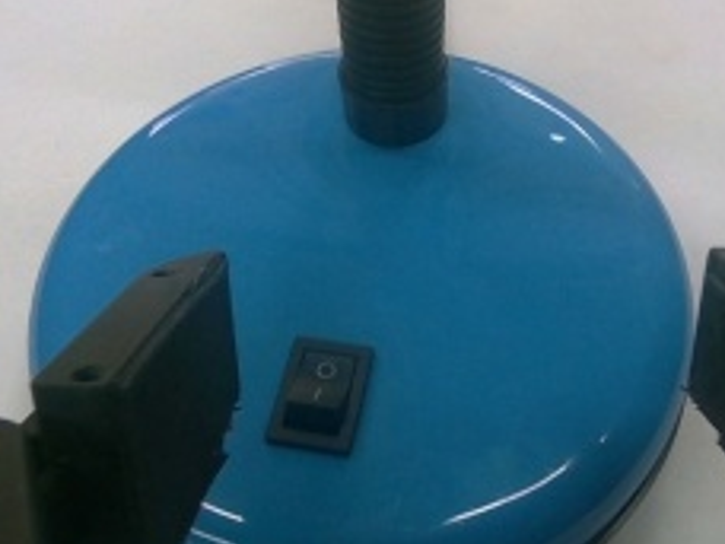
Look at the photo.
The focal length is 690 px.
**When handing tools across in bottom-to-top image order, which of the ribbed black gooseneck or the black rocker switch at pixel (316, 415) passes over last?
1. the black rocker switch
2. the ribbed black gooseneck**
2

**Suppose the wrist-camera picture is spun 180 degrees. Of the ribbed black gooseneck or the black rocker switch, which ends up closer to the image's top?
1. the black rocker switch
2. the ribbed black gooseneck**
1

